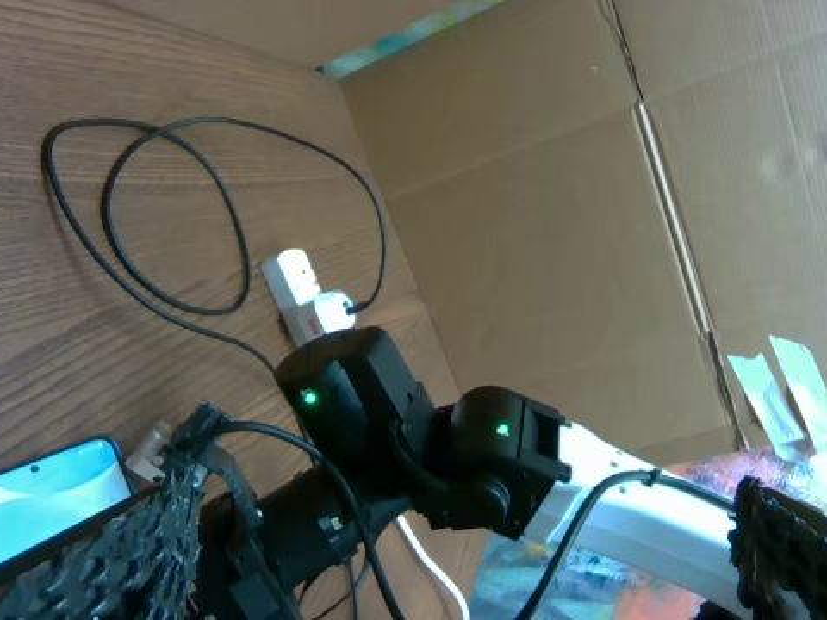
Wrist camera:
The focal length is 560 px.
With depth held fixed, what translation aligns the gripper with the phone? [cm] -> left by 25 / down by 16
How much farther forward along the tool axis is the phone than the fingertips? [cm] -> 15
